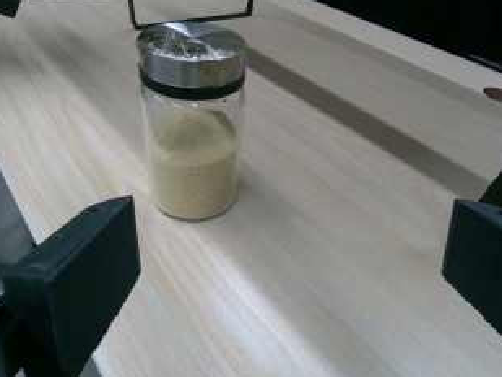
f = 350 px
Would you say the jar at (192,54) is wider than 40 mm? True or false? True
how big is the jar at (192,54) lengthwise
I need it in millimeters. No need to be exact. 141 mm.
